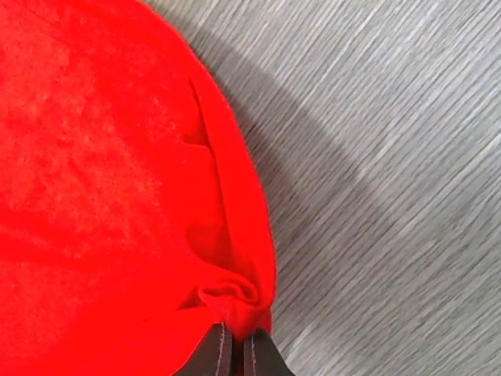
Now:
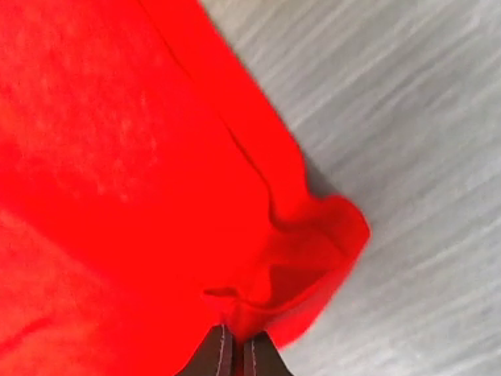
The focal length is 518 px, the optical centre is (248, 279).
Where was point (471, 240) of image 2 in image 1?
[316, 89]
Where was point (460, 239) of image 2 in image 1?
[309, 91]
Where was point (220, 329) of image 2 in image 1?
on the gripper
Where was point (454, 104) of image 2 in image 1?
out of view
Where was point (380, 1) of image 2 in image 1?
out of view
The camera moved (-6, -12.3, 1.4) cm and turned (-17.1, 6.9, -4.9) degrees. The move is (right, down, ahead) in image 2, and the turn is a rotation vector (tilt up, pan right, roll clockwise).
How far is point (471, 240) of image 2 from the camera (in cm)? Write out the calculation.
In image 1: (316, 89)
Lens distortion: small
With the camera's turn undone = (316, 89) rotated by (17.1, -6.9, 4.9) degrees = (285, -106)
Shift in y = -106 − 240 = -346 px
Pixels from centre = -106 − 279 = -385 px
Depth = (focal length × move down − pixels from centre × move ahead) ÷ shift = (518 × (-12.3) − (-385) × 1.4) ÷ (-346) = (-6371.4 − (-539)) ÷ (-346) = -5832.4 ÷ (-346) = 16.9 cm
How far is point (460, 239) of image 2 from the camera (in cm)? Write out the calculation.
In image 1: (309, 91)
Lens distortion: small
With the camera's turn undone = (309, 91) rotated by (17.1, -6.9, 4.9) degrees = (277, -104)
Shift in y = -104 − 239 = -343 px
Pixels from centre = -104 − 279 = -383 px
Depth = (focal length × move down − pixels from centre × move ahead) ÷ shift = (518 × (-12.3) − (-383) × 1.4) ÷ (-343) = (-6371.4 − (-536.2)) ÷ (-343) = -5835.2 ÷ (-343) = 17.0 cm
